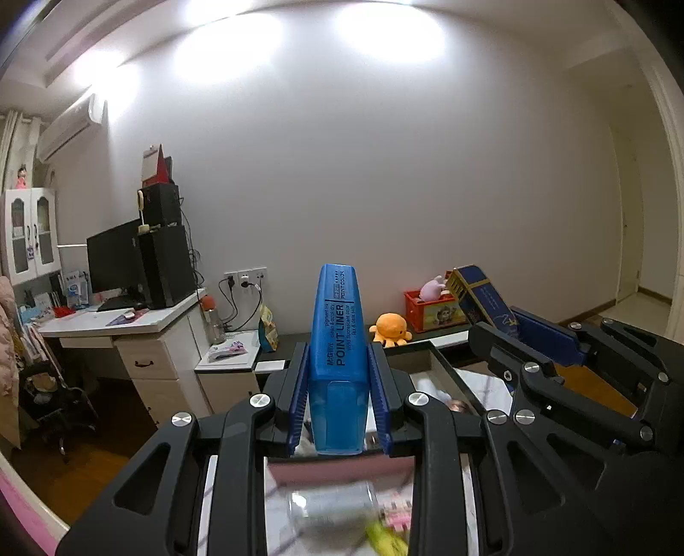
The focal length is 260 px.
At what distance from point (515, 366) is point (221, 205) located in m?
1.409

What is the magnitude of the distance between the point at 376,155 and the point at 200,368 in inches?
53.40

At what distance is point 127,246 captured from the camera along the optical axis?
1.084m

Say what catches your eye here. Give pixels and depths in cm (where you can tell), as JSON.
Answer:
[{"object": "pink toy", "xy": [395, 510]}, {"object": "dark open tray", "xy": [447, 368], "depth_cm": 38.4}, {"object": "orange plush", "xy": [390, 326], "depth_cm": 114.6}, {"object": "clear roll", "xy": [334, 509]}, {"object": "red toy box", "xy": [428, 310], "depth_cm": 122.9}, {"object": "yellow highlighter", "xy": [384, 542]}]

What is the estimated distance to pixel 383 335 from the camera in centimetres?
117.1

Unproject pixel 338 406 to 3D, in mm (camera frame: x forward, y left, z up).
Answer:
(98, -1, -50)

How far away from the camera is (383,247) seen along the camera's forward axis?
135.9 centimetres

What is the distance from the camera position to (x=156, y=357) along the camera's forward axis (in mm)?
849

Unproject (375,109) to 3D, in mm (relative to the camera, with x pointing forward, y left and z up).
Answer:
(1186, -216, 922)

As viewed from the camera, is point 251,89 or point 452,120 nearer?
point 251,89

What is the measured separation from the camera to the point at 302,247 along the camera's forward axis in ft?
4.358

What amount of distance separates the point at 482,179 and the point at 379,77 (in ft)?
2.756

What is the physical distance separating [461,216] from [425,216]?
0.234m

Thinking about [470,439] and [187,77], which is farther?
[187,77]

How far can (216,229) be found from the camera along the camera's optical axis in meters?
1.273

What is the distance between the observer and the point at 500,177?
4.302 ft

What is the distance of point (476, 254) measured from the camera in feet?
4.619
